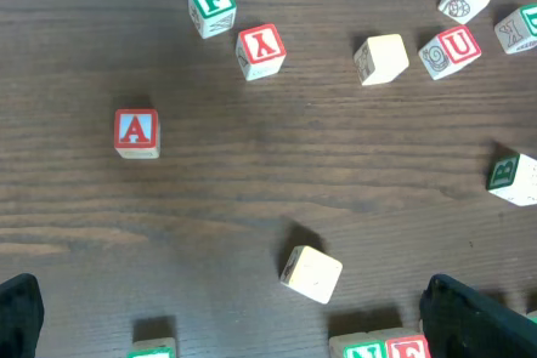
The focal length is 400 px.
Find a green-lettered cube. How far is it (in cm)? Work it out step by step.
Location: (521, 176)
Opposite edges: (512, 201), (531, 159)
Span in the image = √((531 - 512)² + (201 - 159)²) = 46 px
Real span ≈ 3.7 cm
Depth = focal length · real span / span in the image = 400 · 3.7 / 46 = 32.2 cm
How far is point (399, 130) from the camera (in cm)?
33.7
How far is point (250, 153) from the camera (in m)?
0.321
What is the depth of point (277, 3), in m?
0.357
